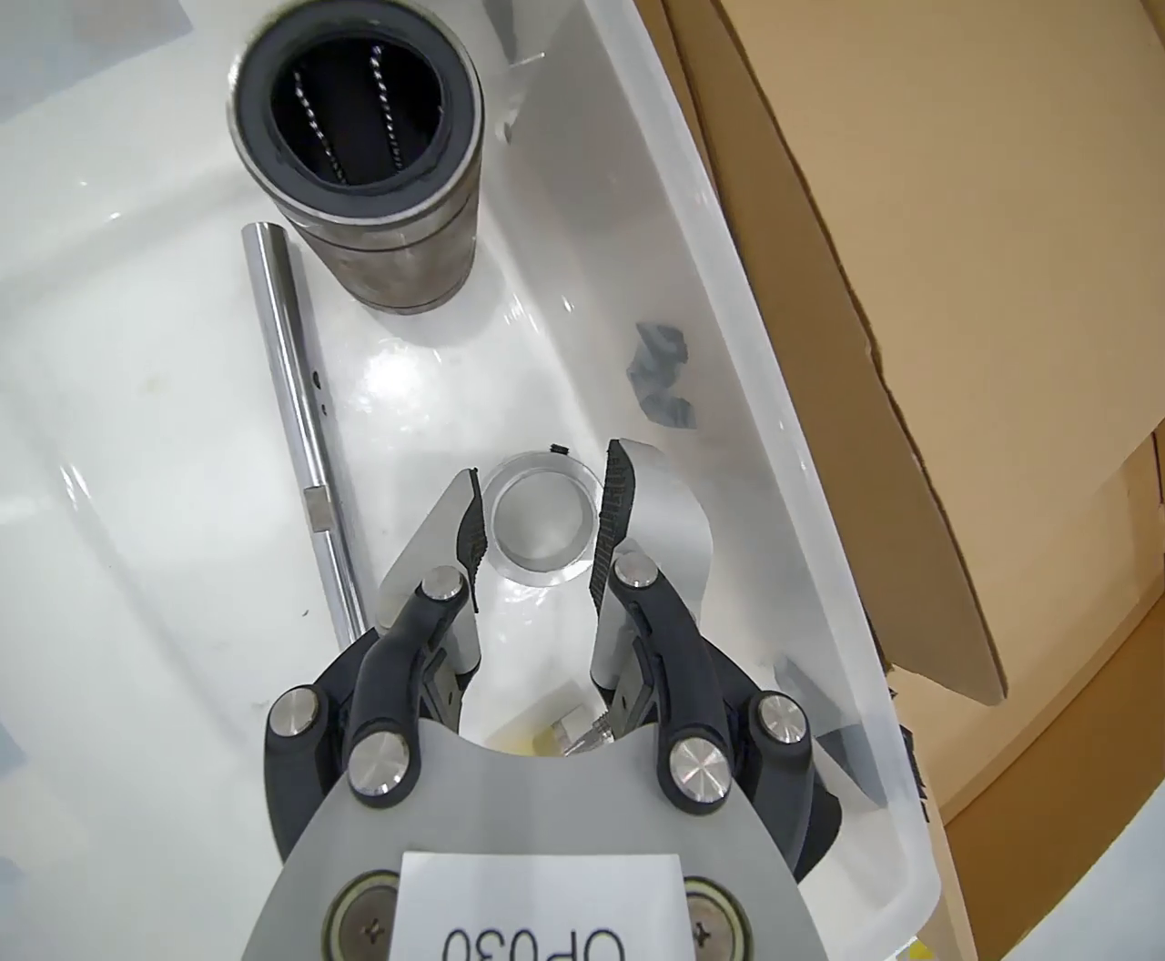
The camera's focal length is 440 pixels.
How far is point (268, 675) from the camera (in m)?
0.162
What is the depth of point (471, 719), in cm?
17.8
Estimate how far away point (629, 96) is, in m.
0.073
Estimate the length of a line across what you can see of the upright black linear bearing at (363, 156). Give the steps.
Physical span ≈ 4.7 cm
Endpoints: (239, 156), (481, 156)
Span in pixels = 481 - 239 = 242 px
